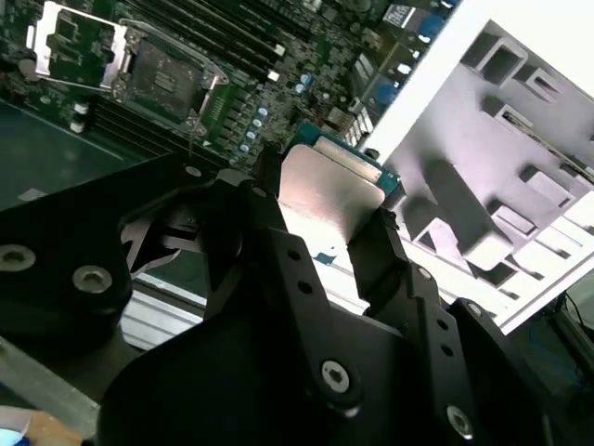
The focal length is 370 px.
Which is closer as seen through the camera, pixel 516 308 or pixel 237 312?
pixel 237 312

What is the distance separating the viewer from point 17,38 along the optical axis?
0.326m

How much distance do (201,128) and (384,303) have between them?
29.3 centimetres

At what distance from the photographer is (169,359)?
0.060m

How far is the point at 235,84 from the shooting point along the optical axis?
13.22 inches

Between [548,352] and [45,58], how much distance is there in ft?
6.896

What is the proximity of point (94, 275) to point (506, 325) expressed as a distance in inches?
22.34

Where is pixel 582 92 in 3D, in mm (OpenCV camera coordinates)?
(269, -120, 341)

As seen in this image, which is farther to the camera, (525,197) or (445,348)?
(525,197)

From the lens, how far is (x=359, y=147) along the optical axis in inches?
8.41

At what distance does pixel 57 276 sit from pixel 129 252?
0.026 m

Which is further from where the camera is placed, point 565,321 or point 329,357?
point 565,321

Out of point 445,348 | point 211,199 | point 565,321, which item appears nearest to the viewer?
point 445,348

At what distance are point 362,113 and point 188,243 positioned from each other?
23.3 centimetres

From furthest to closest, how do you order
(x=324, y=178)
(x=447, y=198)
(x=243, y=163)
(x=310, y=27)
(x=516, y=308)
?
(x=516, y=308) → (x=243, y=163) → (x=447, y=198) → (x=310, y=27) → (x=324, y=178)

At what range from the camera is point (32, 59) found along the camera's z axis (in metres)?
0.332

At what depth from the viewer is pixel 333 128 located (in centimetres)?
33.7

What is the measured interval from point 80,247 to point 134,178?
1.10 inches

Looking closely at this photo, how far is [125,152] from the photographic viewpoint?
1.238 feet

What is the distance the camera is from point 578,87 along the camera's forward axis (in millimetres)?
338

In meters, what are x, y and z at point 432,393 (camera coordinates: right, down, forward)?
(0.026, 0.033, 0.069)

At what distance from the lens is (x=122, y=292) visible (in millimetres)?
64

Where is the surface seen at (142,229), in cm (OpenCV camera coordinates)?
(-3.7, 0.2, 8.8)
